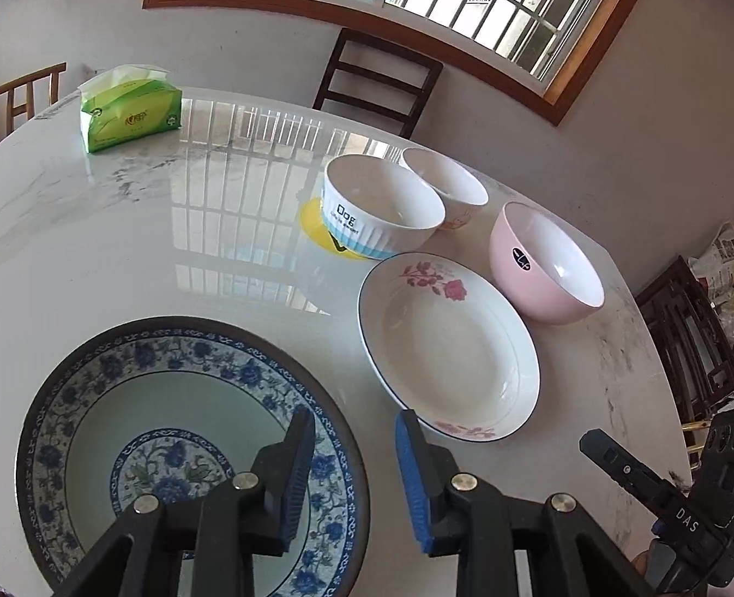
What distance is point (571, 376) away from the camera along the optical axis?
1.038 ft

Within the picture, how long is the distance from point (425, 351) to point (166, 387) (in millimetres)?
187

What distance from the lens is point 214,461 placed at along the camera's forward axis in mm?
149

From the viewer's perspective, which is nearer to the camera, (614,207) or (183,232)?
(183,232)

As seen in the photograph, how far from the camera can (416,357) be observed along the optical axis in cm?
25.2

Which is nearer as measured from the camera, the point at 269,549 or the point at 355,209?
the point at 269,549

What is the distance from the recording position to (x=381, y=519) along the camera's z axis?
0.165 m

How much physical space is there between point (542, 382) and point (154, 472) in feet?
1.075

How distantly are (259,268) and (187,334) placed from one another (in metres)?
0.093

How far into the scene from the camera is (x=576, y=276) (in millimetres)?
339

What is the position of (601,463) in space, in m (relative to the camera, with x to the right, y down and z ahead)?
(0.150, 0.099, 0.153)

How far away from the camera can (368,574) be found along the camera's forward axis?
14.0 centimetres

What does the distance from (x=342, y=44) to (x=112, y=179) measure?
864mm

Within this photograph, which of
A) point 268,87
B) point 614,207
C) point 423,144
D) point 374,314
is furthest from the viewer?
point 614,207

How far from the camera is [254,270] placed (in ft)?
0.813

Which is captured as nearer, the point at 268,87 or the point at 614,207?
the point at 268,87

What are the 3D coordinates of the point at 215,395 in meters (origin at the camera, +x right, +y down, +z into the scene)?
(-0.085, 0.053, 0.168)

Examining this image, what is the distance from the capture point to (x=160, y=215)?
9.81 inches

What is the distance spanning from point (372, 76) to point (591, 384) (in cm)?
100.9

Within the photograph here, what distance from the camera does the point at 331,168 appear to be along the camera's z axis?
0.271m

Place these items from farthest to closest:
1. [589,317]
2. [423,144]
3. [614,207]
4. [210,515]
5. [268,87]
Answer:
[614,207] > [423,144] > [268,87] > [589,317] > [210,515]

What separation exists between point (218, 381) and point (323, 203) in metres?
0.167

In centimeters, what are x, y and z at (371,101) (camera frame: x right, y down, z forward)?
(1.9, -65.5, 97.6)
